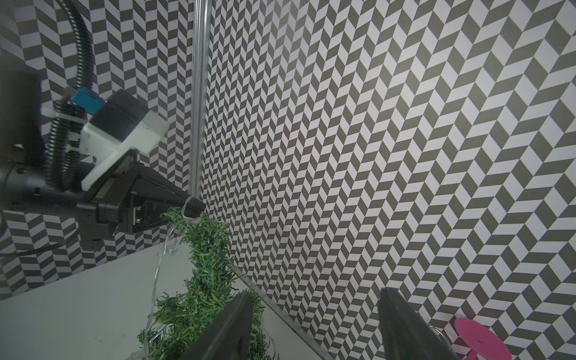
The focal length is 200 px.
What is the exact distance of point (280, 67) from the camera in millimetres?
495

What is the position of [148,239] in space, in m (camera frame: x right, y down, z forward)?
(-0.546, 0.192, 0.751)

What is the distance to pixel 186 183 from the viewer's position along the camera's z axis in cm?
79.3

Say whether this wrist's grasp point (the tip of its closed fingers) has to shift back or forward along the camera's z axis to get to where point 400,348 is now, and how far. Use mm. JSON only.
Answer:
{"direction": "back", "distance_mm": 21}

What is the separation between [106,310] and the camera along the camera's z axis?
0.517 meters

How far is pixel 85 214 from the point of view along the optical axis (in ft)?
0.639

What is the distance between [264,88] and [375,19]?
0.284m

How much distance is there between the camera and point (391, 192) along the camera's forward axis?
395 mm

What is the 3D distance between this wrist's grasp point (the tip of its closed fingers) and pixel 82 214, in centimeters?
22.9

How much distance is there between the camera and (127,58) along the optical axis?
1.715ft

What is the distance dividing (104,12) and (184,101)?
0.814 ft

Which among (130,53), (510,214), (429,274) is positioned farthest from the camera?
(130,53)

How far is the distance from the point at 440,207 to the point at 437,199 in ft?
0.049

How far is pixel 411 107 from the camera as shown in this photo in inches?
13.96

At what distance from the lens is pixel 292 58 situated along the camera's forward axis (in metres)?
0.472

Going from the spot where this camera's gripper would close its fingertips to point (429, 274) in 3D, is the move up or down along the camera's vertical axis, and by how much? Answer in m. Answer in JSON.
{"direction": "down", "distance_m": 0.106}

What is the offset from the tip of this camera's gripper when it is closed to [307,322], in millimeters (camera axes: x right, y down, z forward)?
(35, 311, 472)

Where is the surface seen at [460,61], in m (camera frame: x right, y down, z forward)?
(0.254, -0.177, 0.310)

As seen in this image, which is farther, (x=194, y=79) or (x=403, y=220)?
(x=194, y=79)

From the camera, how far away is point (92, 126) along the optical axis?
0.169 metres

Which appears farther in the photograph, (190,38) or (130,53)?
(190,38)

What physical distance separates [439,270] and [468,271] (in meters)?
0.040

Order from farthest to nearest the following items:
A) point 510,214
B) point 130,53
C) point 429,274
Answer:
point 130,53
point 429,274
point 510,214

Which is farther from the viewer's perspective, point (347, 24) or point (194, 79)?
point (194, 79)

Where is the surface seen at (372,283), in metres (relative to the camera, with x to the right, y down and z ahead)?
(0.169, 0.203, 0.444)

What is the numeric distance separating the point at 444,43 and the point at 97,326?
2.950ft

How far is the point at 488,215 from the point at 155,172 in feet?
1.609
